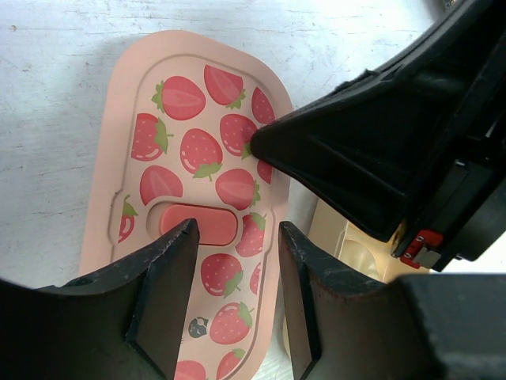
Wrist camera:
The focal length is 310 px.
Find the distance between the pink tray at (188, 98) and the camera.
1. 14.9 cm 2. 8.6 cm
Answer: 1.
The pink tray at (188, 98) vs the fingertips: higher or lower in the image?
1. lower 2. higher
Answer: 2.
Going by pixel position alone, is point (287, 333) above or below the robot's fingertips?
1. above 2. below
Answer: 2.
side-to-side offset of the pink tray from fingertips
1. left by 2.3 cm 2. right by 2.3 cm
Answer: 1.
